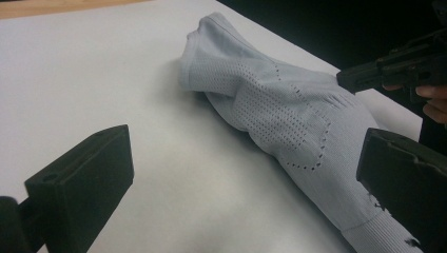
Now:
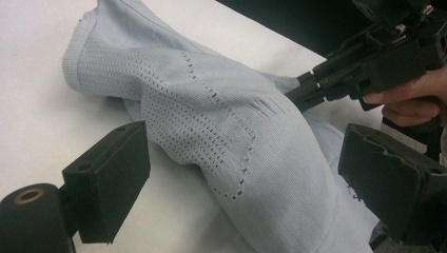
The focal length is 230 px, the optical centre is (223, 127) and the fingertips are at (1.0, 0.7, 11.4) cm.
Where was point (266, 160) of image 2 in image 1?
[340, 140]
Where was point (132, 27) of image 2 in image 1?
[225, 45]
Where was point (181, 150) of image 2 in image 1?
[268, 133]
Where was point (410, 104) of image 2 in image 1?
out of view
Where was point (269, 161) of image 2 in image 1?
[342, 141]
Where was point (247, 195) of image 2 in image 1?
[325, 166]
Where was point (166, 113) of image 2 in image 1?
[256, 105]
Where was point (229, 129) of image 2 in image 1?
[308, 117]
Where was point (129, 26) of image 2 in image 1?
[222, 44]
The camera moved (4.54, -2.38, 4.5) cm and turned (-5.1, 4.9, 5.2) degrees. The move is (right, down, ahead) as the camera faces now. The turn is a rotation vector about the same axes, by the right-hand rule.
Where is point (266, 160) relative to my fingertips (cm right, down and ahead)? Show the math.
Same point in image 1: (340, 140)
Lens distortion: small
Without the rotation = (340, 140) rotated by (5.1, -4.9, -5.2) degrees = (316, 110)
Parallax in x = 316 - 266 = 50 px
Pixels from centre = 316 - 223 = 93 px
Depth = (focal length * move right - pixels from centre * move ahead) / parallax = (230 * 4.54 - 93 * 4.5) / 50 = (1044.2 - 418.5) / 50 = 625.7 / 50 = 12.5 cm
Right of the camera = (x - centre x) * depth / focal length = (266 - 223) * 12.5 / 230 = 2.3 cm
Down from the camera = (y - centre y) * depth / focal length = (160 - 127) * 12.5 / 230 = 1.8 cm
From the fingertips = (right, down, depth) - fingertips = (2.3, 1.8, 12.5) - (1.0, 0.7, 11.4) = (1.3, 1.1, 1.1) cm
Would closing now pinch that exact spot? maybe
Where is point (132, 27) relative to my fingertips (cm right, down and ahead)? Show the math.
Same point in image 1: (225, 45)
Lens distortion: small
Without the rotation = (225, 45) rotated by (5.1, -4.9, -5.2) degrees = (196, 22)
Parallax in x = 196 - 132 = 64 px
Pixels from centre = 196 - 223 = -27 px
Depth = (focal length * move right - pixels from centre * move ahead) / parallax = (230 * 4.54 - (-27) * 4.5) / 64 = (1044.2 - (-121.5)) / 64 = 1165.7 / 64 = 18.2 cm
Right of the camera = (x - centre x) * depth / focal length = (132 - 223) * 18.2 / 230 = -7.2 cm
Down from the camera = (y - centre y) * depth / focal length = (27 - 127) * 18.2 / 230 = -7.9 cm
From the fingertips = (right, down, depth) - fingertips = (-7.2, -7.9, 18.2) - (1.0, 0.7, 11.4) = (-8.2, -8.6, 6.8) cm
Would closing now pinch that exact spot? no
